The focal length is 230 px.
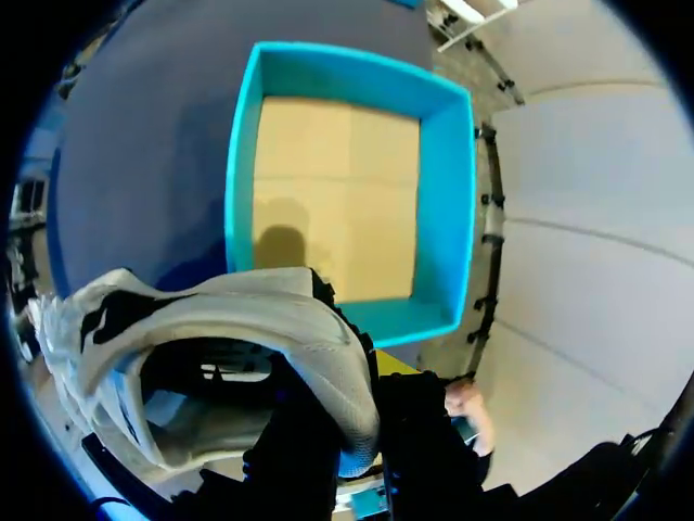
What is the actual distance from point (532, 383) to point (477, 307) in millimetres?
799

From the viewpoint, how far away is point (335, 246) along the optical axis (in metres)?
0.37

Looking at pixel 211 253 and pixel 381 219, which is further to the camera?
pixel 381 219

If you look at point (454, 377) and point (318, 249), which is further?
point (454, 377)

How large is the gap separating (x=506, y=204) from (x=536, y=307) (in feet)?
2.50

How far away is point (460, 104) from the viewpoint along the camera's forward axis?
0.839ft

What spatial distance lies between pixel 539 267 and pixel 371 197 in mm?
1420

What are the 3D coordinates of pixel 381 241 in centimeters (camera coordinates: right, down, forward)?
(3.4, -4.4, 39.5)

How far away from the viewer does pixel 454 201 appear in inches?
12.16

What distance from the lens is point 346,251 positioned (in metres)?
0.38

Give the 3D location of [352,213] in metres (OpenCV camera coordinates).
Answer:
(-0.014, -0.088, 0.367)

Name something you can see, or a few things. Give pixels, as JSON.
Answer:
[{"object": "shoe", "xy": [216, 314]}]

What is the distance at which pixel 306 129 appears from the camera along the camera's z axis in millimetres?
308

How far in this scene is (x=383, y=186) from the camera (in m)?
0.37

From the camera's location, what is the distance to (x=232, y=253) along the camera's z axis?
0.20 metres

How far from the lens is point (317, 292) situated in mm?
136

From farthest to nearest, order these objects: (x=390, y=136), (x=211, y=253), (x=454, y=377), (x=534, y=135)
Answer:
(x=454, y=377), (x=534, y=135), (x=390, y=136), (x=211, y=253)

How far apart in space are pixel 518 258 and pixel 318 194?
5.117 ft
